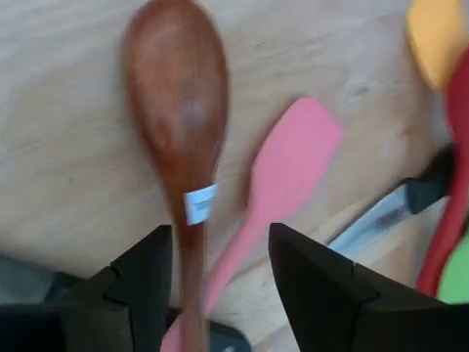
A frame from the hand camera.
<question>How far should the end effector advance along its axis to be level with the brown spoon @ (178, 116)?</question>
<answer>approx. 0.6 inches</answer>
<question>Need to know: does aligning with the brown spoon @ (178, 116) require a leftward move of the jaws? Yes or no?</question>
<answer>yes</answer>
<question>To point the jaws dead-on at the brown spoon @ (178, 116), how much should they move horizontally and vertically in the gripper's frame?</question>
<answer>0.6 inches to the left and 1.5 inches up</answer>
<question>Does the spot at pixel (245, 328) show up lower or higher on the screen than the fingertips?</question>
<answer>lower</answer>
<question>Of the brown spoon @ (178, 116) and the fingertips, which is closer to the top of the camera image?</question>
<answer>the brown spoon @ (178, 116)</answer>
